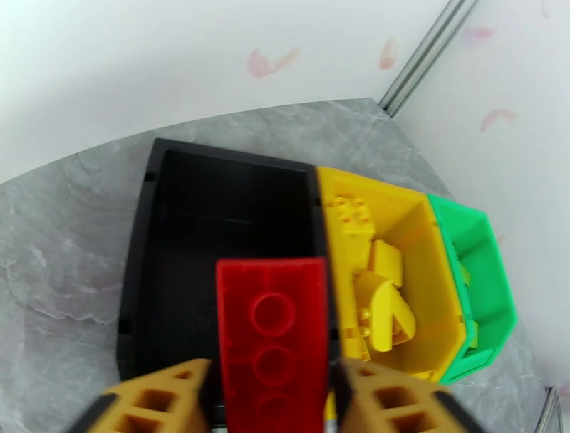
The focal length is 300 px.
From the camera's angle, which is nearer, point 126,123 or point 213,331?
point 213,331

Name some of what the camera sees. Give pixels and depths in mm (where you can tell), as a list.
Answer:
- red lego (271, 320): 83 mm
- black container (154, 214)

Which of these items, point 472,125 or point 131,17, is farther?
point 472,125

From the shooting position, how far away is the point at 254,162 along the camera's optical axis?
7.96 inches

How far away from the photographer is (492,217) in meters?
0.432

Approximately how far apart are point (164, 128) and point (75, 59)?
137 millimetres

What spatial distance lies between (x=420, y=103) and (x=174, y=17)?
0.450 metres

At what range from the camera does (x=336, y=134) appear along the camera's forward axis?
38.5cm

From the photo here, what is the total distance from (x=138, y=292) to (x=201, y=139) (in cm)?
20.6

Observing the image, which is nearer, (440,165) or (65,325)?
(65,325)

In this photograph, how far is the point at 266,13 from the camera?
23.5 centimetres

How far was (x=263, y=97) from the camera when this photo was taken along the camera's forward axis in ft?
1.134

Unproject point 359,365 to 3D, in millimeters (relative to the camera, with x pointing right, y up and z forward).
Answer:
(25, -43, 81)

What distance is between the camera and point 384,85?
1.534ft

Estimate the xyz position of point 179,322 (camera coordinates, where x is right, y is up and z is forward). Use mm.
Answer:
(-71, -72, 203)

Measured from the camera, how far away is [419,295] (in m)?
0.241

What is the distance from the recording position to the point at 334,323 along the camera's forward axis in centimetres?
16.0

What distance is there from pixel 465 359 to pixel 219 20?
388 mm
